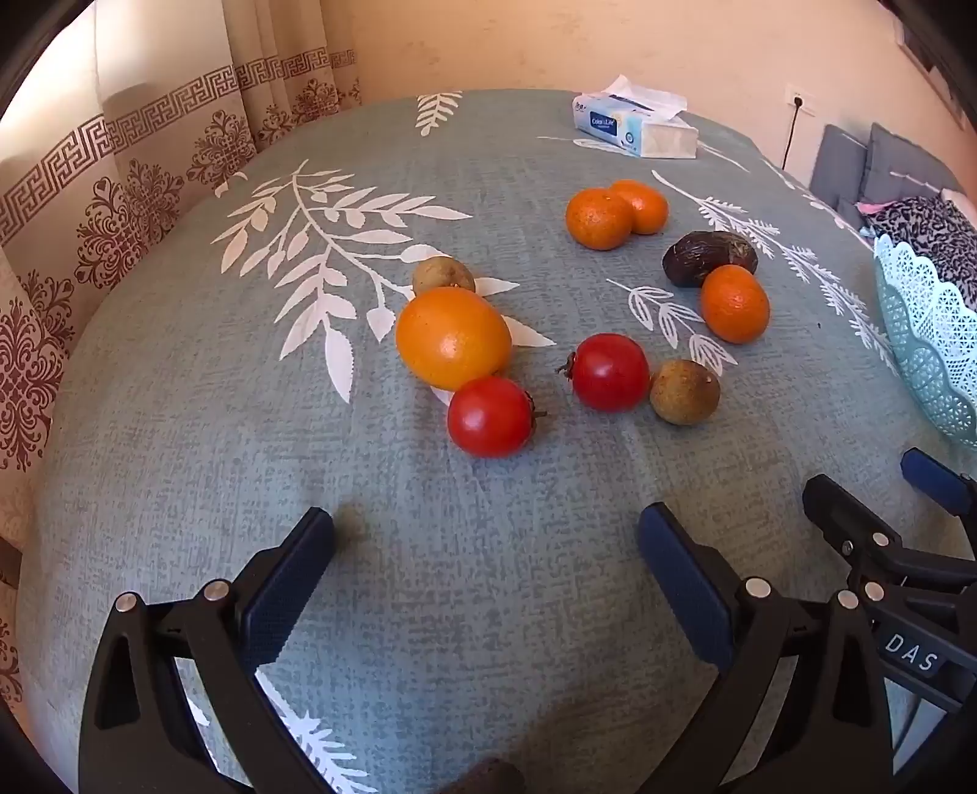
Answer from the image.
In the real world, how wide is the red tomato located at column 490, row 415 (cm)? Reply in plain English. -> The red tomato located at column 490, row 415: about 2.7 cm.
Judging from the image, how far is the brown fruit located at column 683, row 387 from the red fruit located at column 609, row 373 (cm)? Reply in plain English. -> It's about 2.8 cm.
Next, the distance between the large orange fruit located at column 452, row 340 and the red tomato located at column 490, row 415. I need it in cm. Reply in plain English. -> Looks like 2.9 cm.
